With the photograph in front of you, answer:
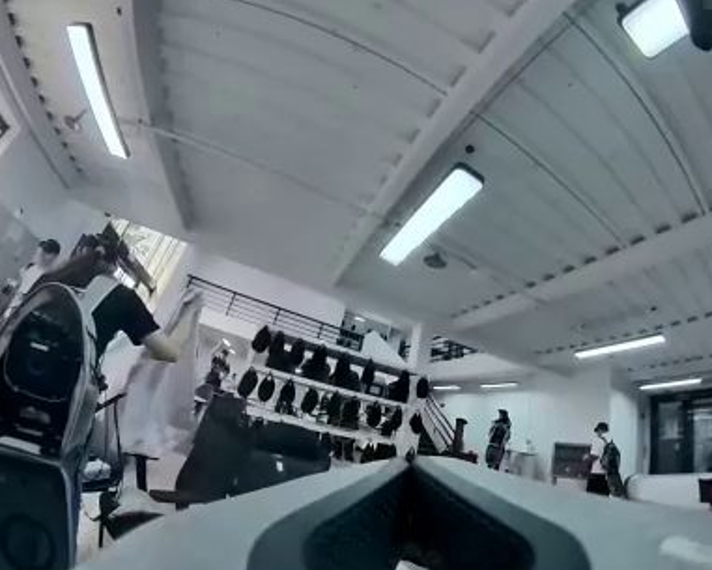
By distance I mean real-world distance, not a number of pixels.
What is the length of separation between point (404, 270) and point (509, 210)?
1.482m

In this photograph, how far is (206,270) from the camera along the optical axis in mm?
6971

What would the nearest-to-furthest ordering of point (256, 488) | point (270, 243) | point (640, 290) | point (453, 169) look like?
1. point (256, 488)
2. point (453, 169)
3. point (640, 290)
4. point (270, 243)

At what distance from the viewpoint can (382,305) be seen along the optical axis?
391.2 cm

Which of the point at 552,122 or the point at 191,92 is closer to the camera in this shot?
the point at 552,122

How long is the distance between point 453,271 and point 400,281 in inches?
29.33

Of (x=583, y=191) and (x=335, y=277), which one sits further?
(x=335, y=277)

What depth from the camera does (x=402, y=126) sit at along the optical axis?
67.75 inches

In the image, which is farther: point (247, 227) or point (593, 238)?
point (247, 227)

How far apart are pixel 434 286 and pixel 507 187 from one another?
1786 mm

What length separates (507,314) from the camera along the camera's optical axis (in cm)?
316.9

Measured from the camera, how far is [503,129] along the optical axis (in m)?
1.495

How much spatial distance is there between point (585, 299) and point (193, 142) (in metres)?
4.223

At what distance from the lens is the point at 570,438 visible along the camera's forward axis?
3779mm

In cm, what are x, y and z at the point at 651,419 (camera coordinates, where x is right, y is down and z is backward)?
(651.1, 291.8, -373.9)

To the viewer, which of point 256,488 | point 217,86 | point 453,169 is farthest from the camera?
point 217,86

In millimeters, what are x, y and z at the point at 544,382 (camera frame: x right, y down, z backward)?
(3858, 1980, -4758)

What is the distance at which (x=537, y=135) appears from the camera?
4.686 feet

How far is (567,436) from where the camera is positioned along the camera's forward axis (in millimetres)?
3847

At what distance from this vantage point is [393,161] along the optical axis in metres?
2.007

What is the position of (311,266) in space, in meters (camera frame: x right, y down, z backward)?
(-0.594, -0.249, -3.797)

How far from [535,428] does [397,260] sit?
4804mm

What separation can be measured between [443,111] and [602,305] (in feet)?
9.808
